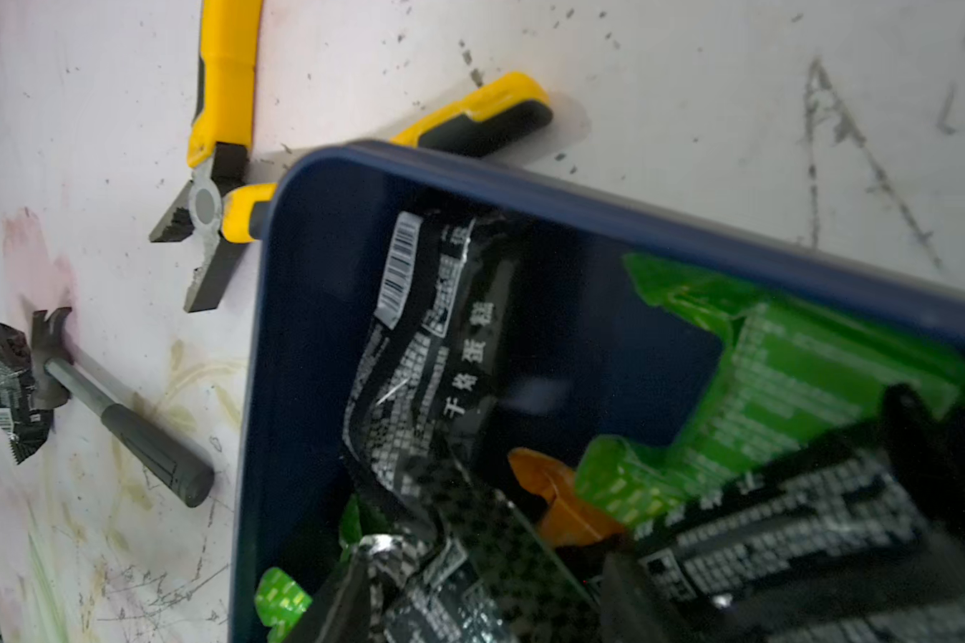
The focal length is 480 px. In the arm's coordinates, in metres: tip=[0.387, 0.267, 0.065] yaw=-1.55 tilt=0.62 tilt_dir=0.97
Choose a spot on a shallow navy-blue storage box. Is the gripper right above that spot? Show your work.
Shallow navy-blue storage box: pixel (631, 359)
Going straight down, the gripper lands at: (485, 584)
Error right in the picture ≈ 0.018 m
Error up in the picture ≈ 0.038 m
Picture right, in the arm's axes = (cos(yaw), sin(yaw)) = (cos(-1.55), sin(-1.55)) = (0.021, -1.000)
Picture up, in the arm's axes = (-sin(yaw), cos(yaw)) = (1.000, 0.021)
Move = error right · picture right + error up · picture up = 0.018 · (0.021, -1.000) + 0.038 · (1.000, 0.021) = (0.038, -0.017) m
Target = tip + move = (0.387, 0.267) + (0.038, -0.017) = (0.425, 0.250) m
Length of the move = √(0.038² + (-0.017)²) = 0.042 m
Lined up (within 0.02 m)? 0.042 ≥ 0.02, so no
